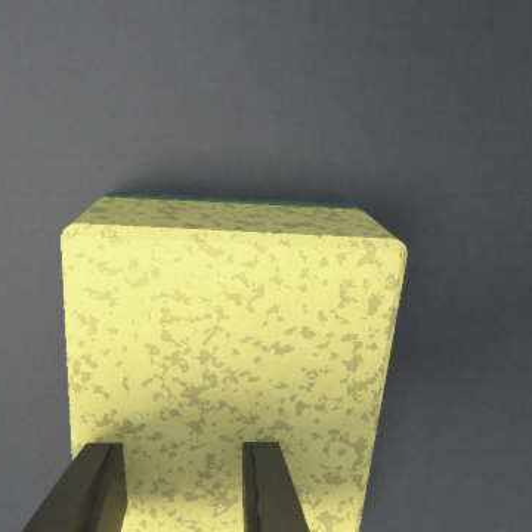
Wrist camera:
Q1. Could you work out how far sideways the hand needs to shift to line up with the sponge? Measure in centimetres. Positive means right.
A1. 1.0

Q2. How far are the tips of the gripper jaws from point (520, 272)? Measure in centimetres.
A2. 10.6

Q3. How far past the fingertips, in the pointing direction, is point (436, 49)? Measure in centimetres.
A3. 3.7

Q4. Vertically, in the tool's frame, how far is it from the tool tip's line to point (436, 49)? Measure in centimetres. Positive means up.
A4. 9.3

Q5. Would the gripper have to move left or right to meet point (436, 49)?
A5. right

